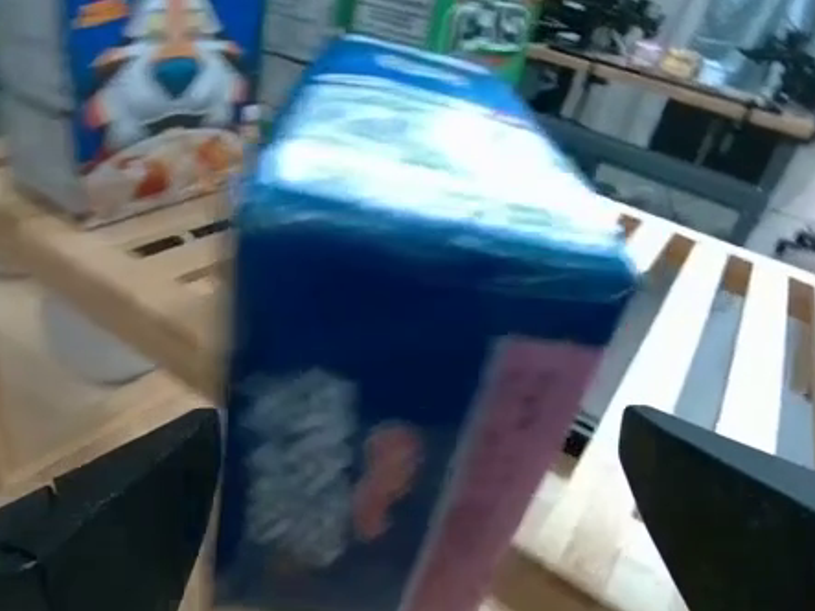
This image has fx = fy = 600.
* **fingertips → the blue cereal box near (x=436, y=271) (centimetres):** 5.5
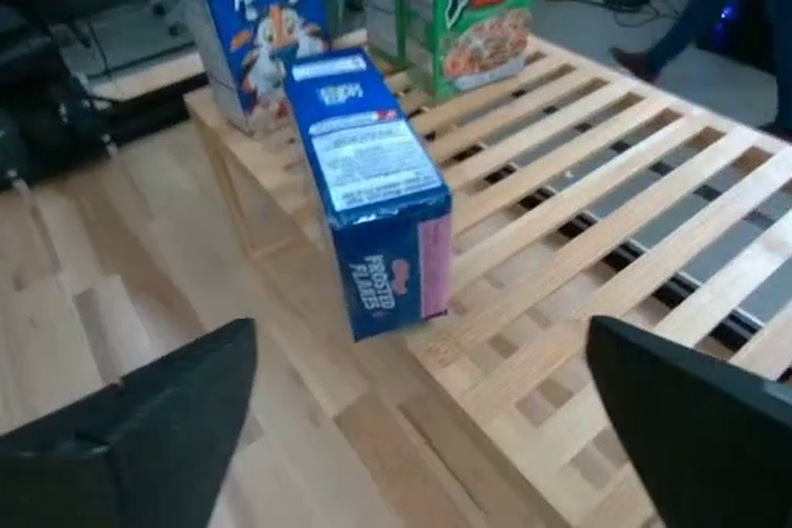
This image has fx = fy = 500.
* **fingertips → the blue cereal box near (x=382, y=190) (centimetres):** 7.0
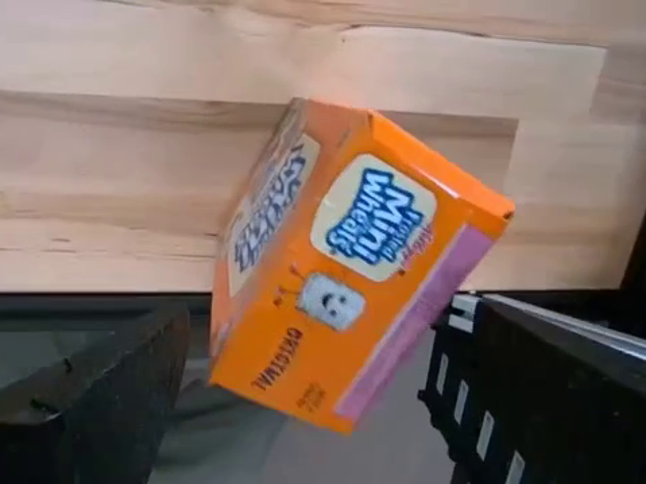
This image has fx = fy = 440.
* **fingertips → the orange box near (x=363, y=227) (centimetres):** 2.8
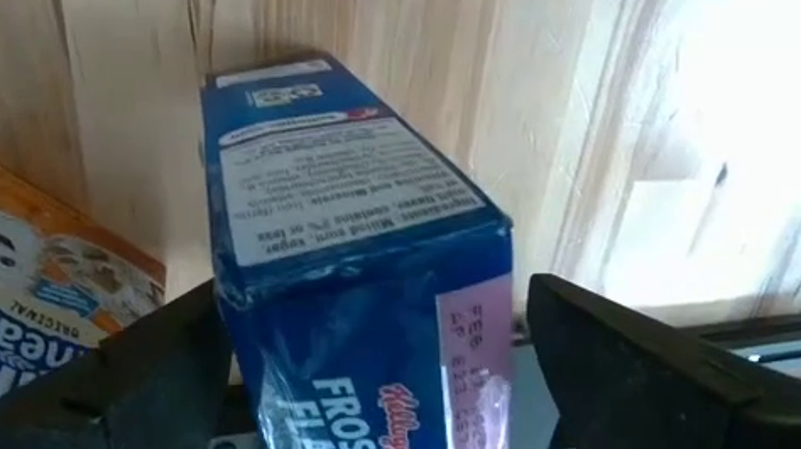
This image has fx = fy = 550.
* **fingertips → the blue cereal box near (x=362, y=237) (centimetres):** 3.5
